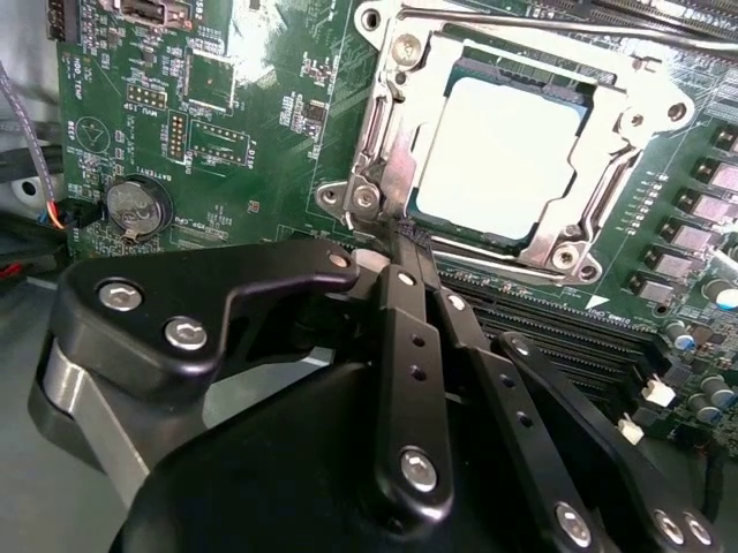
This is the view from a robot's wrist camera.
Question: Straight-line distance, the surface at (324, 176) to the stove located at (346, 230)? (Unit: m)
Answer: not in the image

Question: Any green motherboard in view? Return a boolean.
Answer: true

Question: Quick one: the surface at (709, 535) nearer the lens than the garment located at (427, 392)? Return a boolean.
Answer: garment not found

Question: Depth order question: does the surface at (482, 387) come after the surface at (345, 489) going away from the camera? Return a boolean.
Answer: true

